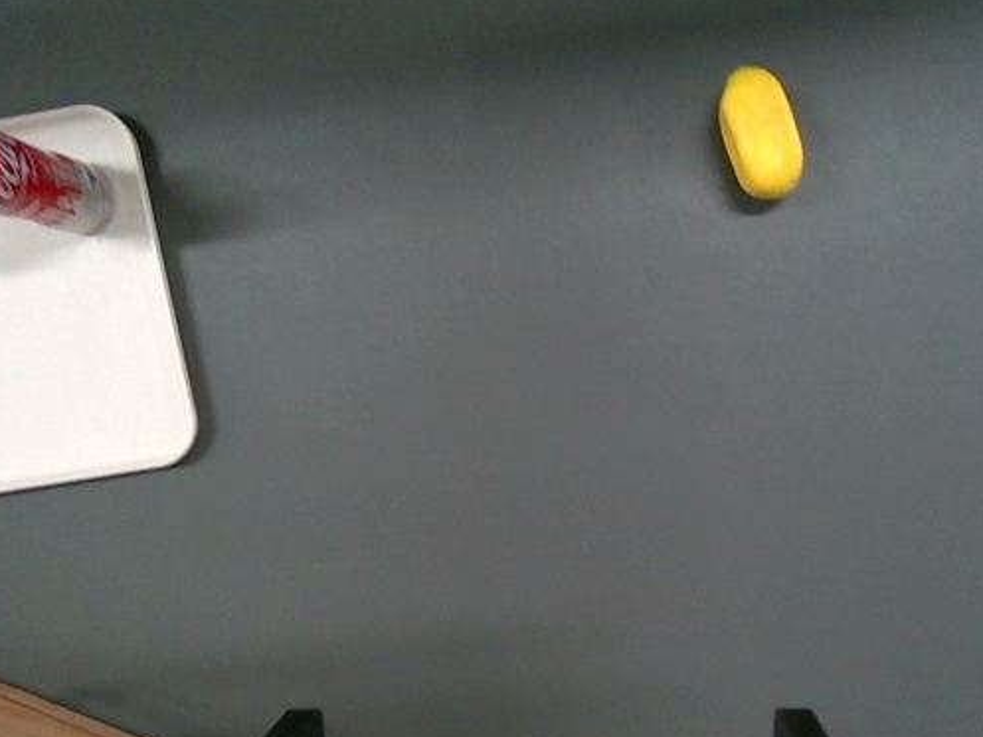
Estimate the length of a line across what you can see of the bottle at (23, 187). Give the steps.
Real size ≈ 4.6 cm
Endpoints: (17, 217), (33, 148)
Size in pixels = √((33 - 17)² + (217 - 148)²) = 71 px
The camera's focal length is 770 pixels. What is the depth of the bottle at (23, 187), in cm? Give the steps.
Distance = focal length × real size / size in pixels = 770 × 4.6 / 71 = 49.9 cm
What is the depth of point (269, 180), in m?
0.560
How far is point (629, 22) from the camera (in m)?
0.541
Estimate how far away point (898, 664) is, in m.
0.591
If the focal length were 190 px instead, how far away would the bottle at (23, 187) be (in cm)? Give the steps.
Distance = focal length × real size / size in pixels = 190 × 4.6 / 71 = 12.3 cm
